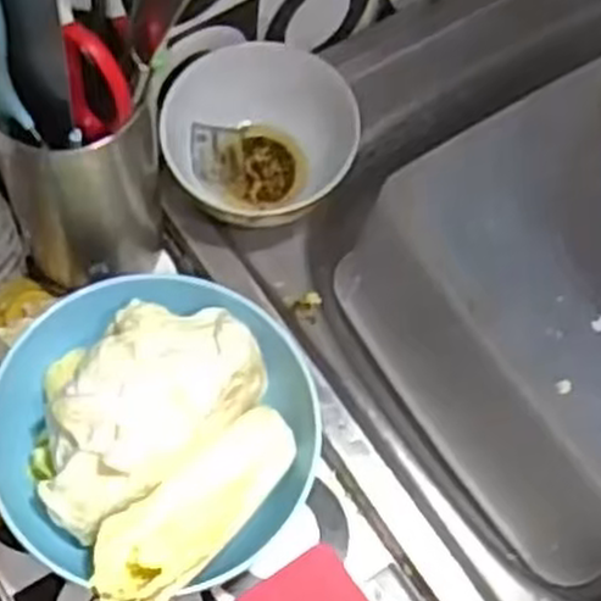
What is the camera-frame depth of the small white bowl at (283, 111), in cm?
57.4
